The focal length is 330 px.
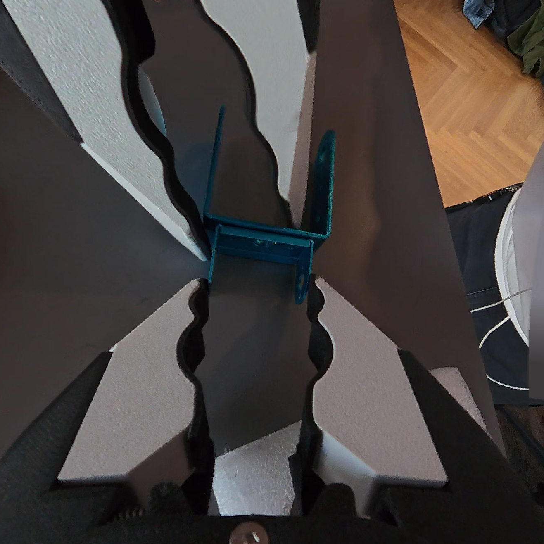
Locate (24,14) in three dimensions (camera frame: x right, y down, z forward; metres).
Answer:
(-0.065, -0.066, 0.094)

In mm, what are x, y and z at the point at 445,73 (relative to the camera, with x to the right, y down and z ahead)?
(952, -1057, 2028)

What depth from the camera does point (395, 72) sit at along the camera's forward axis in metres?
0.23

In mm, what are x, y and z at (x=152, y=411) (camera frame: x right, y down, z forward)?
(-27, 32, 71)

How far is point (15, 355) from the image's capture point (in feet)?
0.41

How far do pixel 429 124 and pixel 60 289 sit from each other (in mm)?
2070

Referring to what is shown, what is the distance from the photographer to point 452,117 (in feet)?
6.28

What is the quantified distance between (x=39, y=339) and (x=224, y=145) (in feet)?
0.42

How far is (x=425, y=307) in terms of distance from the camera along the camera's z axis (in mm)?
178

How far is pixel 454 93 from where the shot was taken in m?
1.99

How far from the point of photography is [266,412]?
0.14 m

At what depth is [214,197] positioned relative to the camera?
0.17 metres

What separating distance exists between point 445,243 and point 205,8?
0.16 meters

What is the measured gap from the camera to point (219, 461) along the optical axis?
12.6 centimetres

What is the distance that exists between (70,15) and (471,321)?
207mm

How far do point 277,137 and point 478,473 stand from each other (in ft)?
0.36

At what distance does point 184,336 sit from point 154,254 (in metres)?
0.07

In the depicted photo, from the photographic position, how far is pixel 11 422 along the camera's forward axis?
0.12 meters
